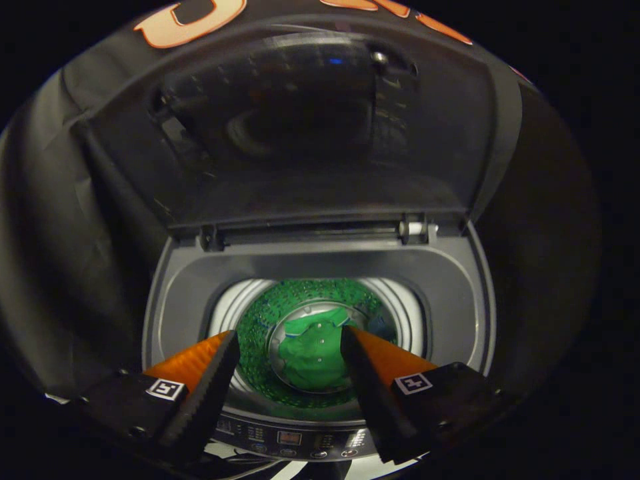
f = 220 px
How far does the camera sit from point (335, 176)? 18.7 centimeters
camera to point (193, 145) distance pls 15.5 centimeters
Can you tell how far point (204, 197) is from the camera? 20.7 centimeters
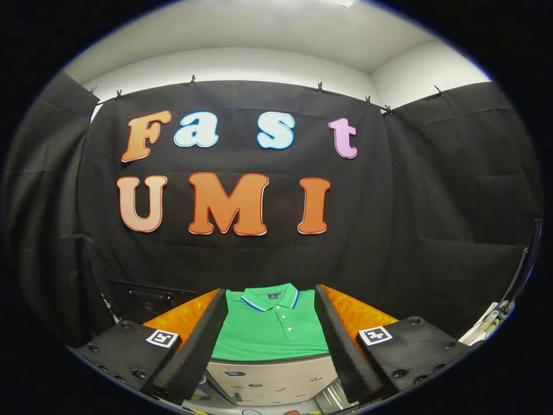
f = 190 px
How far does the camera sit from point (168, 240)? 80.4 centimeters
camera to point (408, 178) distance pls 99.7 centimeters
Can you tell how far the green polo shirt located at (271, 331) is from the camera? 34.0 centimeters
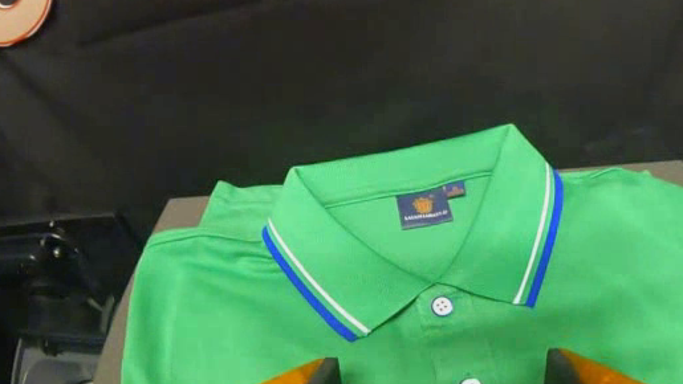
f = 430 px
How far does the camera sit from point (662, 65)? 52.7 centimeters
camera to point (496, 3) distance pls 50.2 centimeters
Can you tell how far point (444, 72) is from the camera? 58.6 centimeters
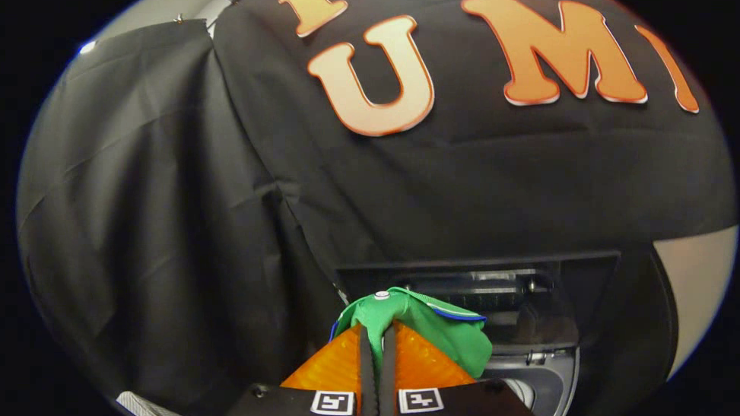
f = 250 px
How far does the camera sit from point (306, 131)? 68.7 centimeters
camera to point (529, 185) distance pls 47.8 centimeters
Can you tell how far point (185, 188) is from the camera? 56.9 centimeters
